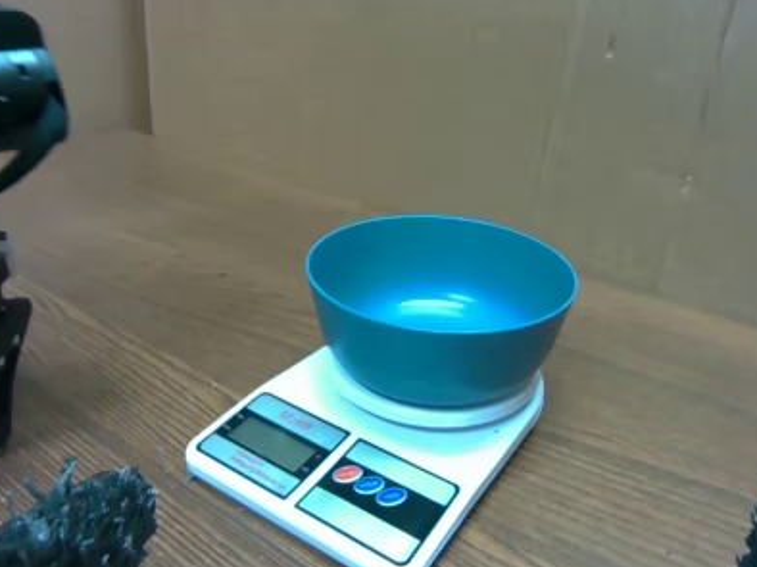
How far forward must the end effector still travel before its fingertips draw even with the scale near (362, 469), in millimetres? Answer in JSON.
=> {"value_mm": 191}
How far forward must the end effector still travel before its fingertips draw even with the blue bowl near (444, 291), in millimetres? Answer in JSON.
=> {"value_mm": 348}
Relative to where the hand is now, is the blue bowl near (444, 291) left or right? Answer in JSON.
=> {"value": "left"}
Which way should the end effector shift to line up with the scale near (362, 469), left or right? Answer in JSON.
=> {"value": "left"}
